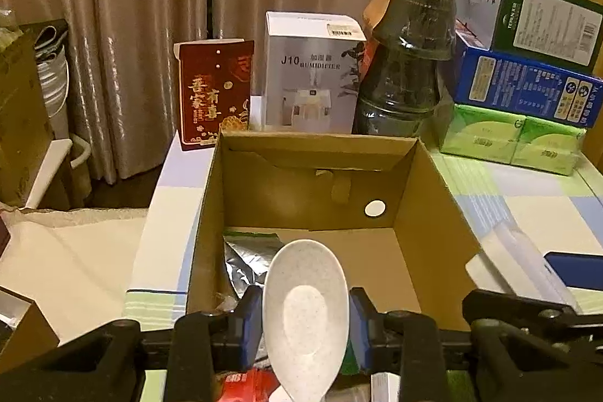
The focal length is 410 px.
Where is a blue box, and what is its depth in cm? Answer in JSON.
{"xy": [480, 78], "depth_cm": 56.2}
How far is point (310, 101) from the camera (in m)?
0.571
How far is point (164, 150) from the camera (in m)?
1.739
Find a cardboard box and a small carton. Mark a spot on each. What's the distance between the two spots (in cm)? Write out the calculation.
Cardboard box: at (523, 16), depth ≈ 49.7 cm
Small carton: at (314, 50), depth ≈ 52.3 cm
Difference in the image plane ≈ 31.7 cm
Depth difference = 52.3 - 49.7 = 2.6 cm
Distance = √(difference in the image plane² + depth difference²) = √(31.7² + 2.6²) = 31.8 cm
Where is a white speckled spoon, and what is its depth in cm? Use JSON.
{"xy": [305, 304], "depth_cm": 15.5}
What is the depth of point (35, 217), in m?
0.815
